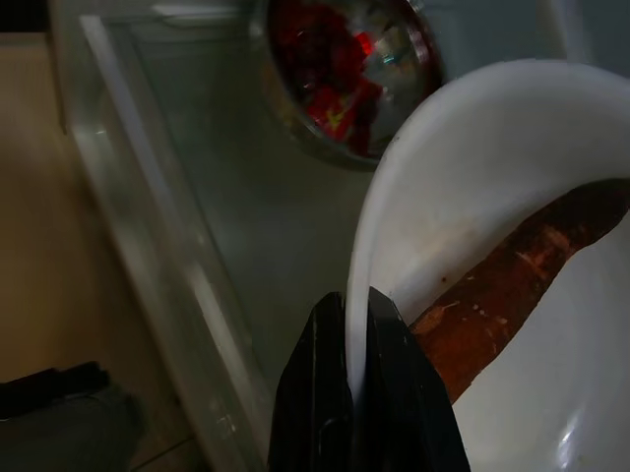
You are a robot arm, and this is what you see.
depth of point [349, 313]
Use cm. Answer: 7.7 centimeters
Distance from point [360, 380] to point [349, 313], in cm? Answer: 1.4 centimeters
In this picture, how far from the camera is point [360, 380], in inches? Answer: 3.1 inches
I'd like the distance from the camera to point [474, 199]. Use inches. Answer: 5.4 inches
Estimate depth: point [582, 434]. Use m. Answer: 0.145 meters
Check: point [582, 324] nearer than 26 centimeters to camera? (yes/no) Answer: yes
